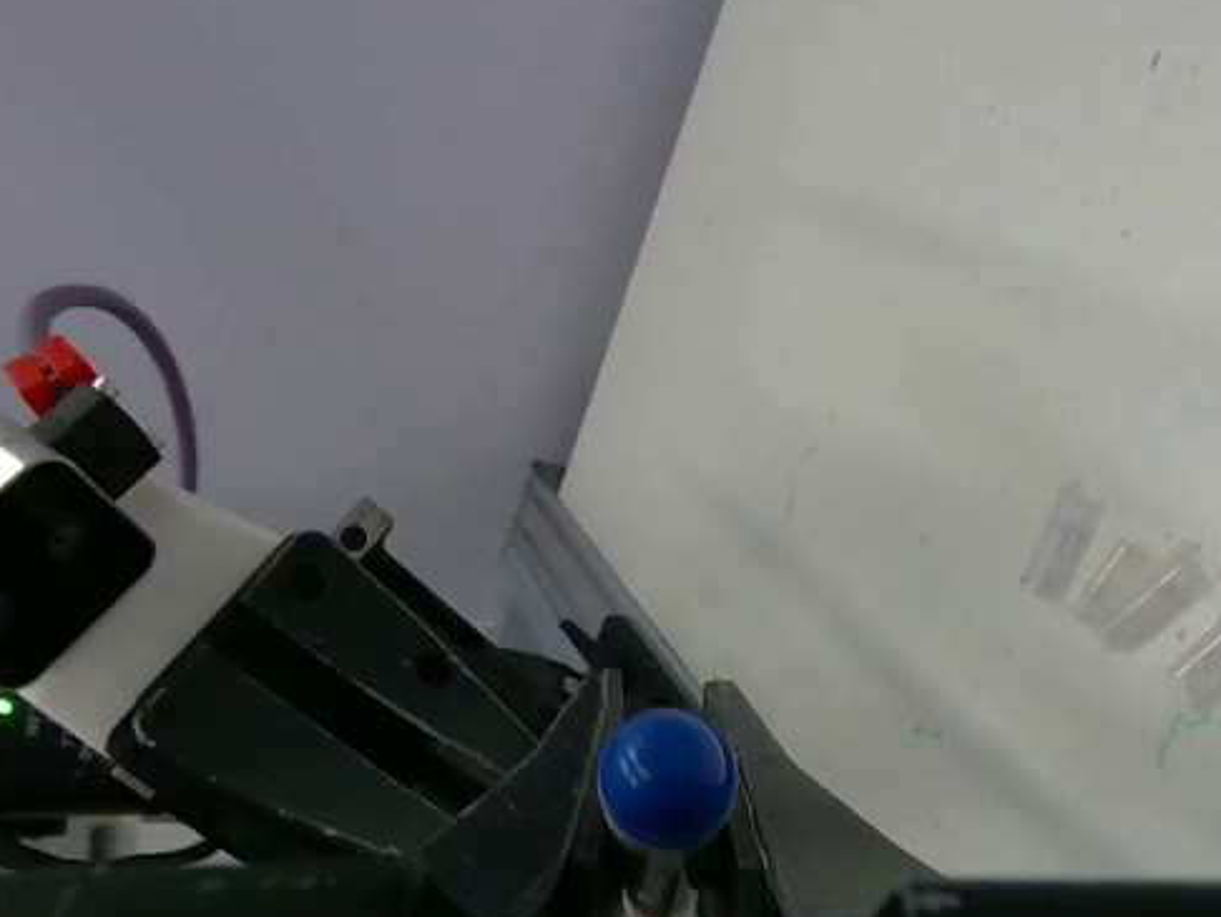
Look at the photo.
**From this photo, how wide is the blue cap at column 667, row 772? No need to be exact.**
It measures about 13 millimeters.

